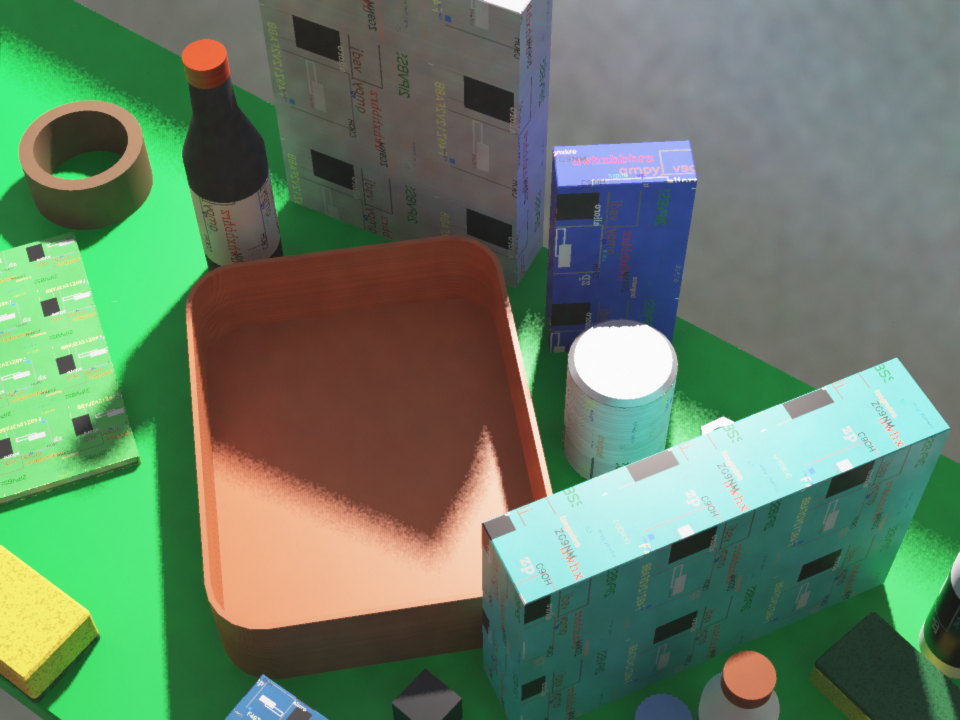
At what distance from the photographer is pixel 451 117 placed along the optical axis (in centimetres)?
110.6

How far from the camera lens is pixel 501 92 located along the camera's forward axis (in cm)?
106.2

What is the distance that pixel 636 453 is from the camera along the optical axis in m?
1.082

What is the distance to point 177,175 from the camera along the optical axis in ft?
4.265

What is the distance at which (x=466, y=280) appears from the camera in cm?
119.6

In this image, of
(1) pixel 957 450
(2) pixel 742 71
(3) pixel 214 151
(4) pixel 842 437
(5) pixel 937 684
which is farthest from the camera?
(1) pixel 957 450

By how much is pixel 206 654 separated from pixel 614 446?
12.19 inches

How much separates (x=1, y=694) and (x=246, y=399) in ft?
3.013

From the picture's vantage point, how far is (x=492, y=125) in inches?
42.98

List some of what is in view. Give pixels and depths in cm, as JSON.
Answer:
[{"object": "box", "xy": [617, 236], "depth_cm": 108.2}, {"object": "bin", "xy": [356, 450], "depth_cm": 113.6}]

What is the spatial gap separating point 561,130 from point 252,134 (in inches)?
17.10

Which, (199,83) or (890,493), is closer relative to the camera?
(890,493)

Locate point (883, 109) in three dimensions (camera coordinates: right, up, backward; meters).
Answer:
(0.314, 0.195, -1.215)

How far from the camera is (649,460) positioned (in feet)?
2.968

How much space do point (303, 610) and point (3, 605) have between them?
0.645 ft

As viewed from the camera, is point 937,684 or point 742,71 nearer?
point 937,684

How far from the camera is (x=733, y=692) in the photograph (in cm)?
88.0

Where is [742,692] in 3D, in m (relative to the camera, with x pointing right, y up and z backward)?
(0.148, -0.188, -0.880)
